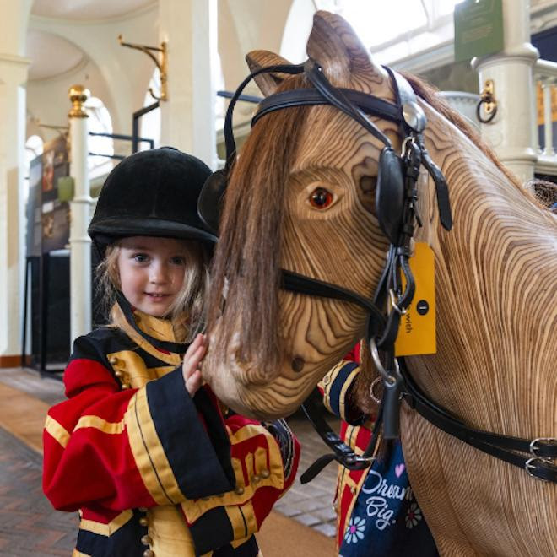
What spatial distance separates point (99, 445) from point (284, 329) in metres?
0.46

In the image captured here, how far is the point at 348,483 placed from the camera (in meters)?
1.27

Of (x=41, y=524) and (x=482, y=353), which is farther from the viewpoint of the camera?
(x=41, y=524)

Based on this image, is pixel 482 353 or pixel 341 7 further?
pixel 341 7

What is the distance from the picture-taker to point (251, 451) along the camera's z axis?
1159mm

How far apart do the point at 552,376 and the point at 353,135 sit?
0.36m

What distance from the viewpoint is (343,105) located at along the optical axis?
0.68m

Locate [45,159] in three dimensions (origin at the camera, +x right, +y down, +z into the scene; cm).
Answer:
(-285, -145, 719)

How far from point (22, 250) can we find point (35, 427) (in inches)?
178

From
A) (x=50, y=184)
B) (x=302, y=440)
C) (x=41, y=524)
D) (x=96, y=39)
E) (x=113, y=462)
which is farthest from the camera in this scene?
(x=96, y=39)

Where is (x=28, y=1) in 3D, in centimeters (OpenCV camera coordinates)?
(-359, -398, 846)

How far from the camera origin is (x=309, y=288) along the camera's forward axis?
2.24ft

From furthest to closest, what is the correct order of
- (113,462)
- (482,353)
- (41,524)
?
(41,524), (113,462), (482,353)

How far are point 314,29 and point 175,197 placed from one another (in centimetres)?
62

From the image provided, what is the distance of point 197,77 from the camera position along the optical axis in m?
3.87

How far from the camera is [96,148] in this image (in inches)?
558

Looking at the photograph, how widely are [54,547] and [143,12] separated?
1125cm

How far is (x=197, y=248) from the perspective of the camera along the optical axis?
128 centimetres

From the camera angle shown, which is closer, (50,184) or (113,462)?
(113,462)

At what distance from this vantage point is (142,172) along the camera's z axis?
4.12 ft

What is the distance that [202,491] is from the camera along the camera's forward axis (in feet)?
3.12

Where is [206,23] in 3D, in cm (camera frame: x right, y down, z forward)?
(-48, -170, 392)

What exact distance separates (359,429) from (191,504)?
1.34ft
